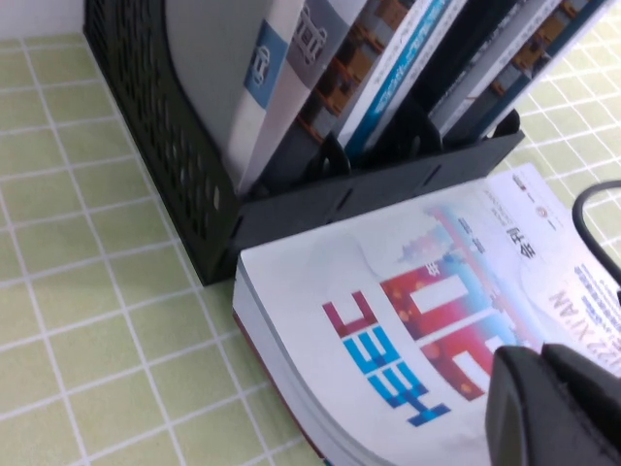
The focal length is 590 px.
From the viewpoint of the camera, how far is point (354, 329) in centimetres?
39.6

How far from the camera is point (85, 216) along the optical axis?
0.427 metres

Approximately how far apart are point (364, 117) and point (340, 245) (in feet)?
0.305

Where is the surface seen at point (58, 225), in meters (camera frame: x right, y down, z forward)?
(-0.177, -0.010, 0.416)

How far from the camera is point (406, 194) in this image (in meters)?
0.460

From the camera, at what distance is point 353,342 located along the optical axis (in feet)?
1.278

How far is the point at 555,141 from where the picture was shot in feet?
2.130

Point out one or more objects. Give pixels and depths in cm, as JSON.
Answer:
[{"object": "holder", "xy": [166, 127], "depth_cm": 41.4}, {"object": "book", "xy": [388, 321], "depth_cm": 41.0}]

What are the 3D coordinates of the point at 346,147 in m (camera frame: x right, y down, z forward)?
(0.026, -0.069, 0.441)

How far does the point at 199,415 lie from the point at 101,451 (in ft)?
0.197

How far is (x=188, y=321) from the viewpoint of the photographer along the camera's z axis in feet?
1.332

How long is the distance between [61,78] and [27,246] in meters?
0.165

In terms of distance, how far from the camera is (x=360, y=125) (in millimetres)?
426

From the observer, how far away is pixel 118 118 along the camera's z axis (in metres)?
0.485

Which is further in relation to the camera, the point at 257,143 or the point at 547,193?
the point at 547,193

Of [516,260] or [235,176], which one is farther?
[516,260]

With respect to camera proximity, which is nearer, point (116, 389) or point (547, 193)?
point (116, 389)

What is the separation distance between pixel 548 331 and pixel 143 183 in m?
0.335
